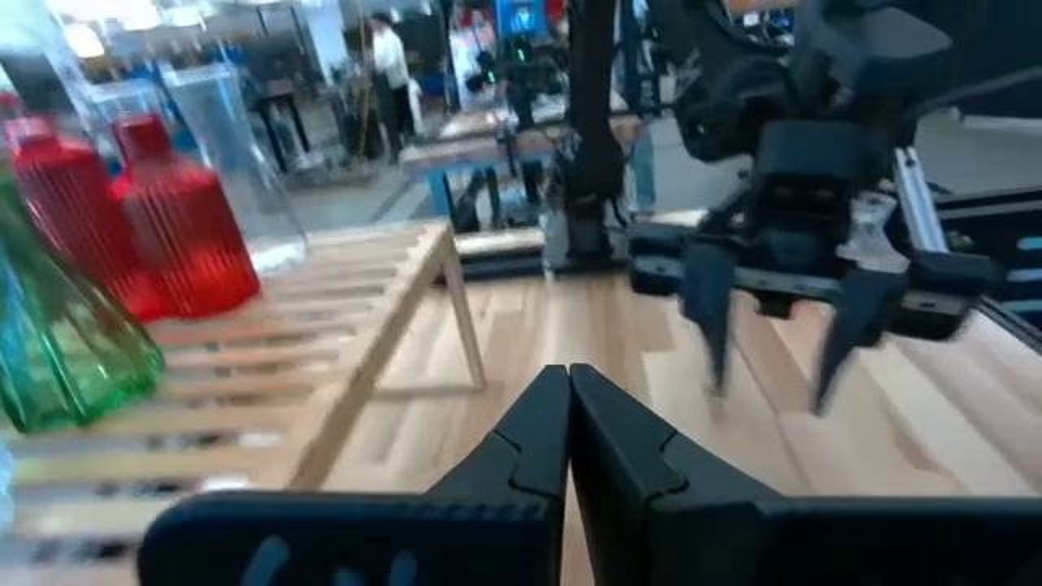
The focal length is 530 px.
Query: The green vase at x=82, y=357 should sit in the middle of the final image. Trimming is not allowed, only adding canvas: which side, right or left?
Result: Left.
Query: If fog creeps into the image from the bottom edge, which of the red vase at x=168, y=188 or the green vase at x=82, y=357 is swallowed first?
Result: The green vase.
Query: After turning this image 90 degrees to the left, is the green vase at x=82, y=357 in the bottom or top half?
Result: Bottom.
